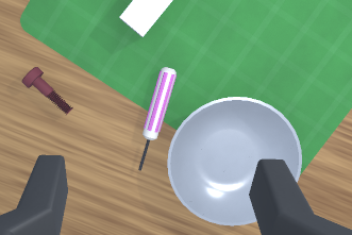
The left/right displacement of the bolt at pixel [44, 88] relative to the tool tip is 10.0cm left.
Along where the gripper points, the separation between its tips and the screwdriver at pixel [158, 106] is 23.0cm.
The approach depth from the fingertips to the bolt at pixel [44, 88] is about 24.0cm.
To line the gripper up with the bowl at pixel [228, 156], it needs to move 9.3cm right.
The bowl at pixel [228, 156] lies ahead of the gripper tips, along the gripper axis, by 21.6cm.
